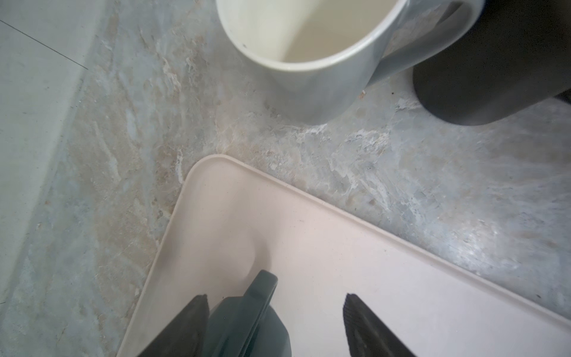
| fingertip-to-mug at (330,66) distance (m) | 0.100 |
